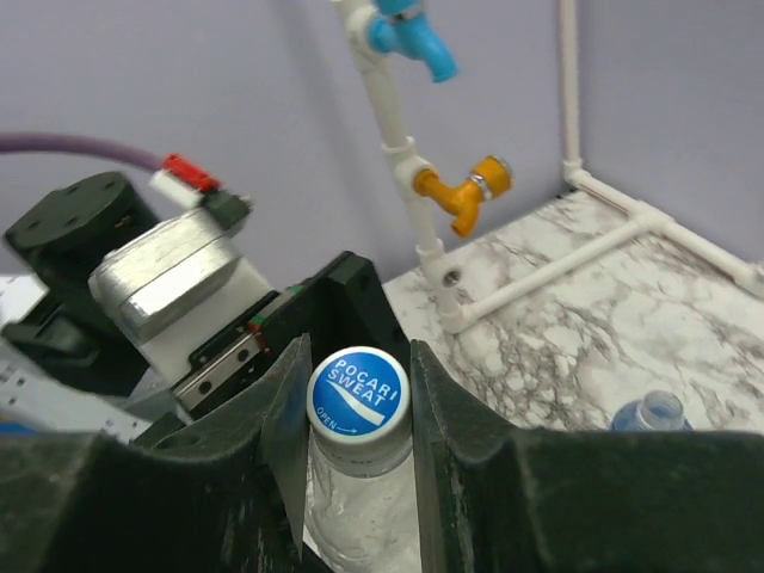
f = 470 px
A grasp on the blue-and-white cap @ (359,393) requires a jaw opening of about 0.026 metres.
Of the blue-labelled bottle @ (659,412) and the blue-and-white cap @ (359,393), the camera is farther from the blue-labelled bottle.
